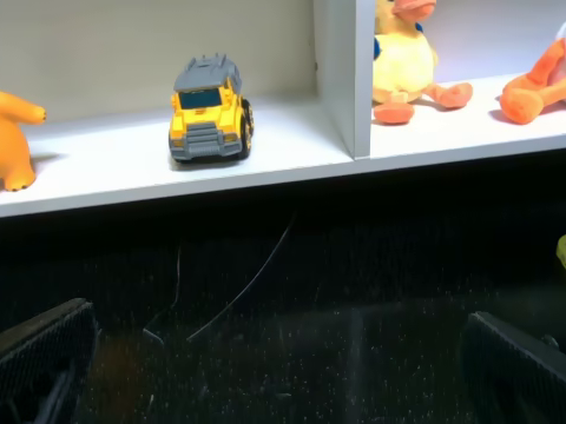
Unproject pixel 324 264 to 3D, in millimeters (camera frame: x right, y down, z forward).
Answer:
(36, 46, 337)

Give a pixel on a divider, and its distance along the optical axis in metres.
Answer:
[336,71], 0.324 metres

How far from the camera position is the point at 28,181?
306mm

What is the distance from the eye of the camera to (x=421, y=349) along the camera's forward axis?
26.1cm

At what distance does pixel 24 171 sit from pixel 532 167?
1.656 feet

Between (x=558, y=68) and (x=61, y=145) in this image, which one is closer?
(x=558, y=68)

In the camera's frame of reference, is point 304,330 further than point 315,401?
Yes

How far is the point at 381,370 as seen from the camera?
0.249 m

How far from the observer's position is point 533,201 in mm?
385

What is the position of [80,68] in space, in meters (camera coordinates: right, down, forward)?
(-0.230, -0.163, 0.418)

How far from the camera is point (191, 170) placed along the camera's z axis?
0.304 m

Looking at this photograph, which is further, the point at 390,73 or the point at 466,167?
the point at 466,167

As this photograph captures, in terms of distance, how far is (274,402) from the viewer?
236mm

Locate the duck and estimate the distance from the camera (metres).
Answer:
(408,64), 0.339 metres

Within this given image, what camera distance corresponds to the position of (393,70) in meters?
0.340

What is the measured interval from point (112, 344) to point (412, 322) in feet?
0.733

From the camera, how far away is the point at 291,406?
23.3 cm

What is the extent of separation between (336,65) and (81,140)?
266mm

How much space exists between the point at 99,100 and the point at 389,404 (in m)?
0.429

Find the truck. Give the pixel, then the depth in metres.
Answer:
[210,108], 0.288 metres
